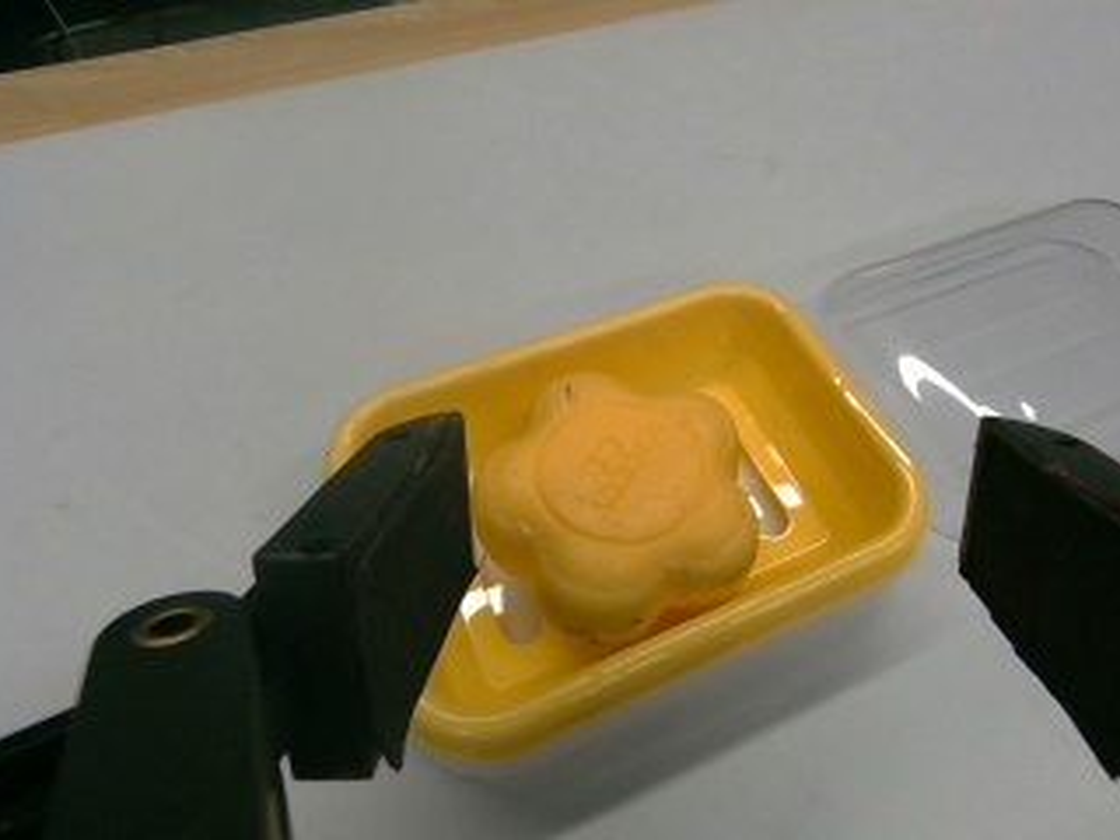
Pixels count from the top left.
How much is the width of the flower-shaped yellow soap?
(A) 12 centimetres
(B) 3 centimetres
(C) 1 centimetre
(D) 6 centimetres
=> D
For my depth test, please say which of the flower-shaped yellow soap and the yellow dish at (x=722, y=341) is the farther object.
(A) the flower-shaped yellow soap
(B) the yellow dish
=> B
